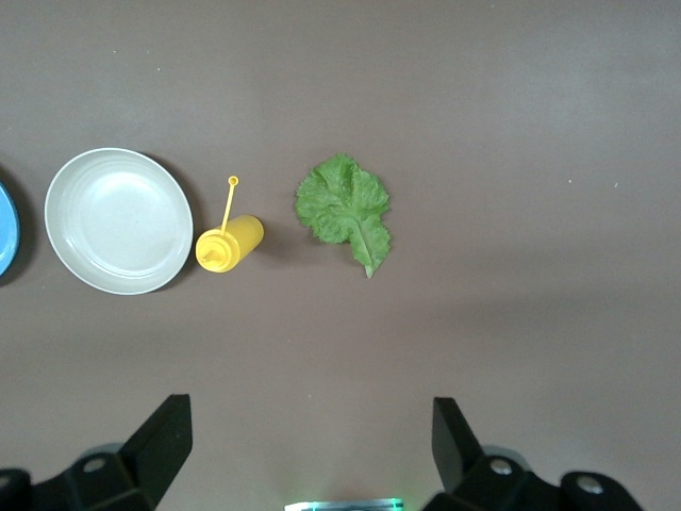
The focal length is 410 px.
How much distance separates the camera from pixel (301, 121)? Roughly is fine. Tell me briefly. The distance from the camera to pixel (301, 121) is 0.55m.
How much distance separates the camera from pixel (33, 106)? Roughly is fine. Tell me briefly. The distance from the camera to pixel (33, 106) is 0.54m.
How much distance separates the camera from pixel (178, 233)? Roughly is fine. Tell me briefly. The distance from the camera to pixel (178, 233) is 0.57m.
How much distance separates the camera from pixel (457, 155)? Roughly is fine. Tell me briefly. The distance from the camera to pixel (457, 155) is 0.56m.
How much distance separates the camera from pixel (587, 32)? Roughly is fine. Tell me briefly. The distance from the camera to pixel (587, 32) is 0.52m.
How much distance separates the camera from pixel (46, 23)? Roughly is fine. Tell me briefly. The distance from the camera to pixel (46, 23) is 0.52m.
